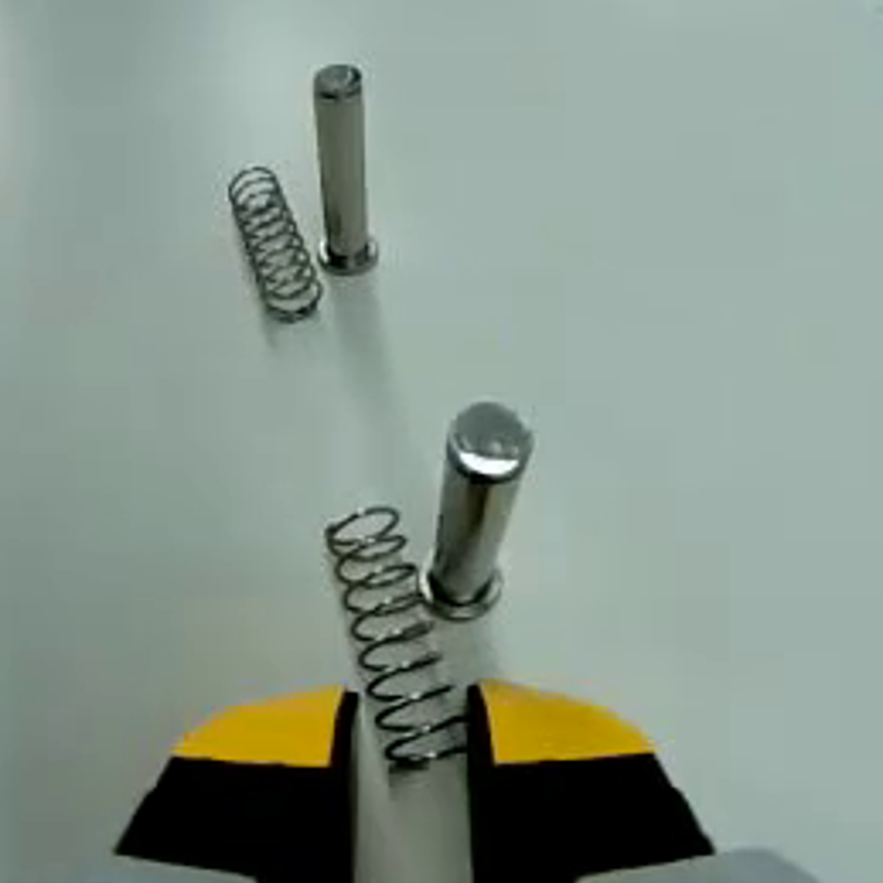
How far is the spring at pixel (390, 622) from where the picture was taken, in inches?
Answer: Approximately 5.2 inches.
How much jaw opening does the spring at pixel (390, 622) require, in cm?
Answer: About 1.7 centimetres across.
